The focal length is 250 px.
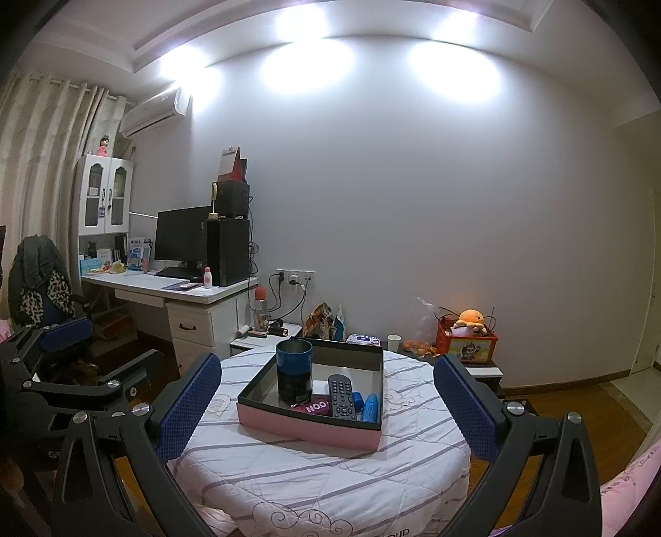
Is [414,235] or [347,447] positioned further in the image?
[414,235]

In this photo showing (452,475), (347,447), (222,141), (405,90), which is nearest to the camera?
(452,475)

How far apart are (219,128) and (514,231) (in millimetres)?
2070

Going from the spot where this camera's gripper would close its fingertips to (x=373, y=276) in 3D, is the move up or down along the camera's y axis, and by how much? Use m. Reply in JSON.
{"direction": "up", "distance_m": 0.076}

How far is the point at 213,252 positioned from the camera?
49.35 inches

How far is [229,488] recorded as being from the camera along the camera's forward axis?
0.764 feet

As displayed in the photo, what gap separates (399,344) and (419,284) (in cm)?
36.6

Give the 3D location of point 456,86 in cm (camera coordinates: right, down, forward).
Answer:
(83.4, -125.7, 110.0)

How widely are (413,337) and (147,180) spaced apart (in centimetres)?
239.5

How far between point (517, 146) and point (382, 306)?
1379 millimetres

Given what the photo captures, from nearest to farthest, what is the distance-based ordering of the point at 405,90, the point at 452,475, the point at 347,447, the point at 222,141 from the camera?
the point at 452,475
the point at 347,447
the point at 405,90
the point at 222,141

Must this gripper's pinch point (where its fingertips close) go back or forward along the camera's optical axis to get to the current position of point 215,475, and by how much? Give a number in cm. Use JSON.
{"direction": "forward", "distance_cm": 12.0}

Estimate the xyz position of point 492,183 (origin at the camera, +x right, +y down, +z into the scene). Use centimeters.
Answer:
(97.8, -58.8, 118.1)

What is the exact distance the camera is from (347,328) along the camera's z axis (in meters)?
1.510

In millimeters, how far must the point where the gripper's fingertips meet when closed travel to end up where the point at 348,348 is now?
488

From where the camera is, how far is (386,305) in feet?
4.718

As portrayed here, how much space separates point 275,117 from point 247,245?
855 millimetres

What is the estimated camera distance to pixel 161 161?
5.257 ft

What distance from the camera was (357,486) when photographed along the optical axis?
25.3cm

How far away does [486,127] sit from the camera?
1.117m

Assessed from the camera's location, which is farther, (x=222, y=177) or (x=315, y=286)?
(x=315, y=286)

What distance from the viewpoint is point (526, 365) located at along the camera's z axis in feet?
4.242

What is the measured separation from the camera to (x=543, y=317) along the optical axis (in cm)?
122.4

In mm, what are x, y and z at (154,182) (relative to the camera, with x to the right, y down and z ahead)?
(-1432, -836, 1646)

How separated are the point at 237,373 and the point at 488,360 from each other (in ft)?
4.230

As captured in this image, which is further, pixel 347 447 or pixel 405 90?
pixel 405 90

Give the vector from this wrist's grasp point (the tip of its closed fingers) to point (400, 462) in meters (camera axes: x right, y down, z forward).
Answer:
(0.107, 0.226, 0.166)
